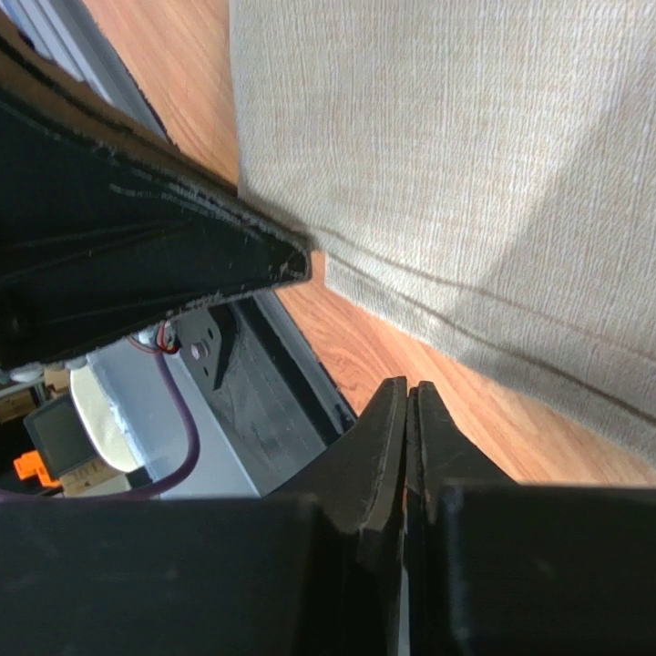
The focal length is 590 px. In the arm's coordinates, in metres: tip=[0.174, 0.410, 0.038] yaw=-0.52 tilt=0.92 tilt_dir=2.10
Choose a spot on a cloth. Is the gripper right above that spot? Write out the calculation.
Cloth: at (646, 194)
Going straight down, the gripper lands at: (472, 360)
Offset right in the picture ≈ 0.046 m
Offset up in the picture ≈ 0.057 m
Picture right, in the arm's axes = (cos(yaw), sin(yaw)) = (cos(-0.52), sin(-0.52)) = (0.868, -0.497)
Picture up, in the arm's axes = (-sin(yaw), cos(yaw)) = (0.497, 0.868)
Move = offset right × picture right + offset up × picture up = 0.046 × (0.868, -0.497) + 0.057 × (0.497, 0.868) = (0.068, 0.027) m
New position = tip + move = (0.174, 0.410) + (0.068, 0.027) = (0.242, 0.437) m
Distance to move = √(0.068² + 0.027²) = 0.073 m
Lined up (within 0.02 m)? 0.073 ≥ 0.02, so no
